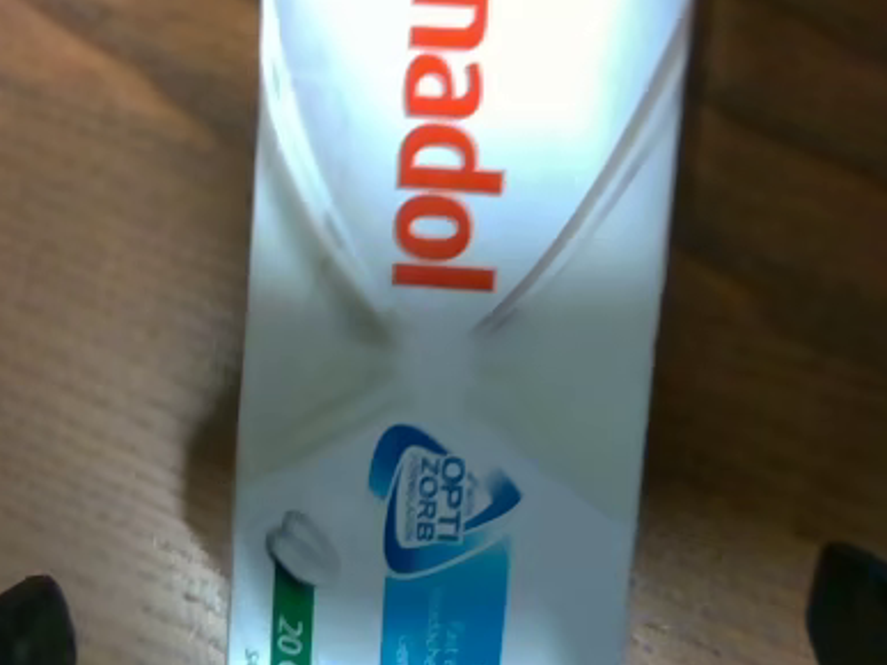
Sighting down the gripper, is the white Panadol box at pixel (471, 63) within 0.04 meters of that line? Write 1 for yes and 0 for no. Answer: 0
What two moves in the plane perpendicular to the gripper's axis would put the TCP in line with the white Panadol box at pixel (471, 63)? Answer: right 0.005 meters / up 0.067 meters
